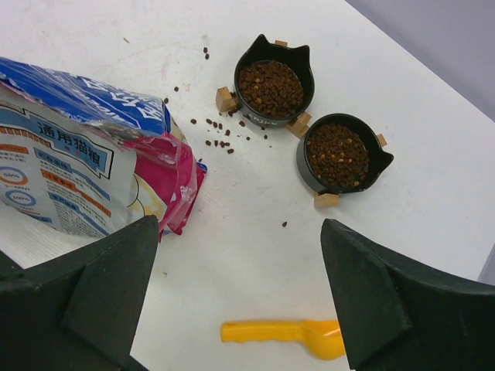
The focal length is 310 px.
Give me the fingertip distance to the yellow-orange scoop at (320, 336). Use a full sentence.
The Euclidean distance from the gripper fingertips to the yellow-orange scoop at (320, 336) is 32.0 cm.
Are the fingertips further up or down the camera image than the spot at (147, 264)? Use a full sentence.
In the camera image, the fingertips appear further up.
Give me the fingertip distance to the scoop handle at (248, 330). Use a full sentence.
The Euclidean distance from the gripper fingertips to the scoop handle at (248, 330) is 31.3 cm.
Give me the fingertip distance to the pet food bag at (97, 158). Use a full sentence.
The Euclidean distance from the gripper fingertips to the pet food bag at (97, 158) is 11.7 cm.
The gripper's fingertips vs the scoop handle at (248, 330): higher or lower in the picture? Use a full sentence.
In the picture, the gripper's fingertips appear higher than the scoop handle at (248, 330).
